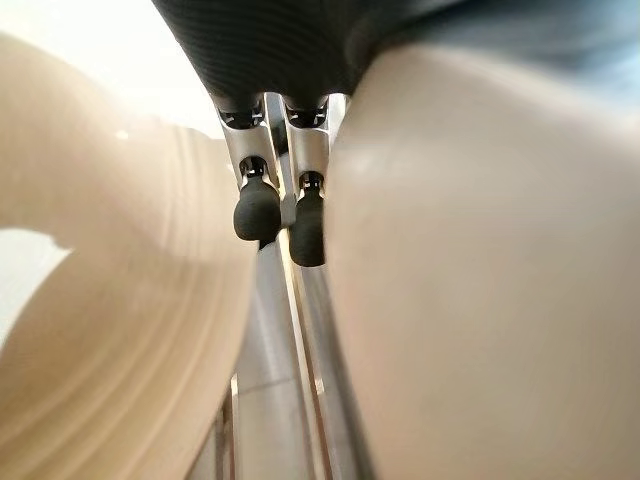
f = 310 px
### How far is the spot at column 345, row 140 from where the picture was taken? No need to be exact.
9 cm

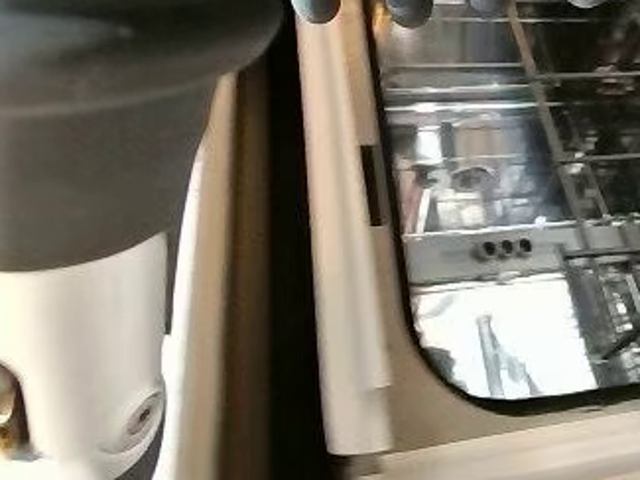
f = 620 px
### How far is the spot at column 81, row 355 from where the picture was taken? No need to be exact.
8 cm

